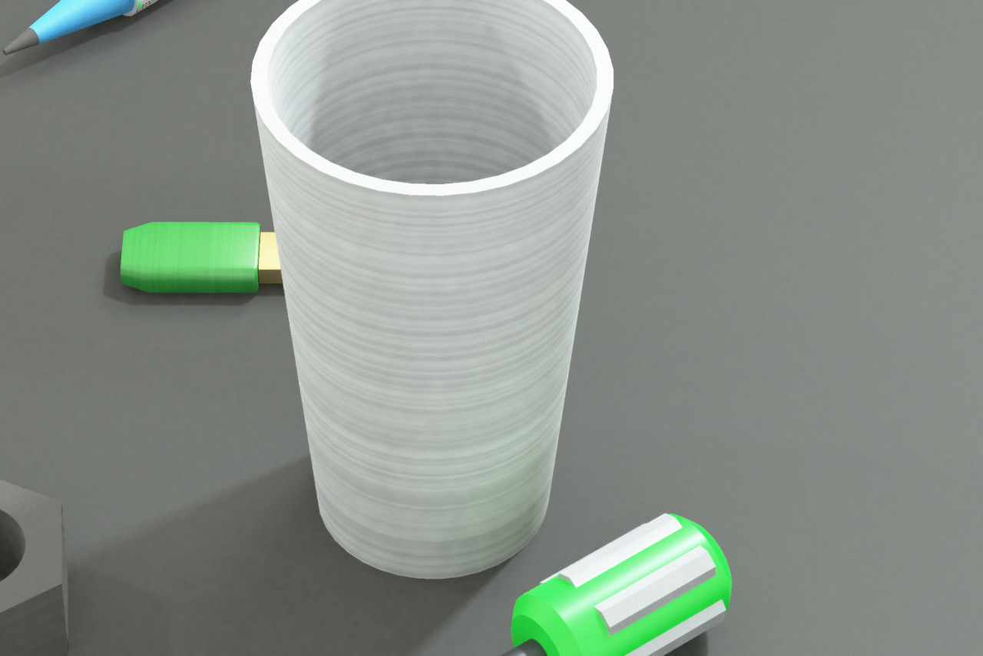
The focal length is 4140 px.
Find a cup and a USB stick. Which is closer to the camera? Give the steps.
Cup: pixel (432, 270), depth ~ 76.4 cm
USB stick: pixel (199, 257), depth ~ 89.1 cm
Depths: 76.4 < 89.1
Closer: cup
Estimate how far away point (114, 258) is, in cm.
90.2
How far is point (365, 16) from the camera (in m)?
0.798
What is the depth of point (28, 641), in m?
0.808
